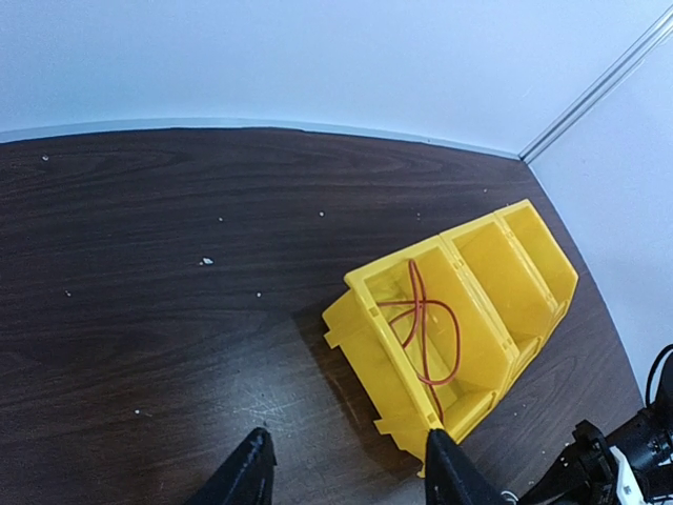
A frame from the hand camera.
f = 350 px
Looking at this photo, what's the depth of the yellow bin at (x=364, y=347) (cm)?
28.1 centimetres
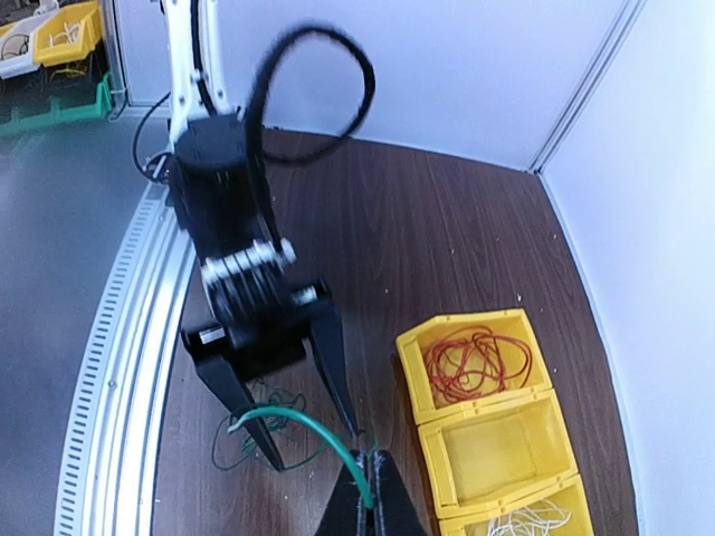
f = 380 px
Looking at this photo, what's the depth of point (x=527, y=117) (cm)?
78.3 centimetres
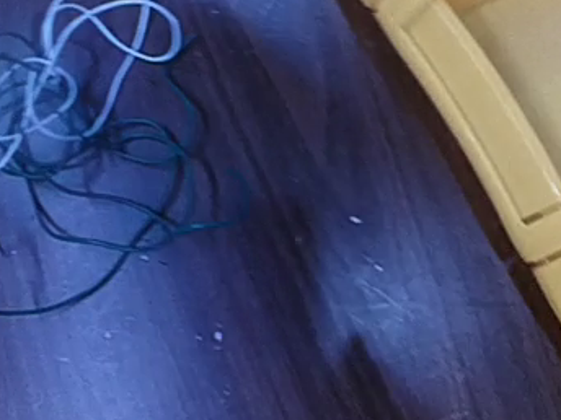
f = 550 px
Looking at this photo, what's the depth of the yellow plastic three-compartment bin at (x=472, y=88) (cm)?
19.1 centimetres
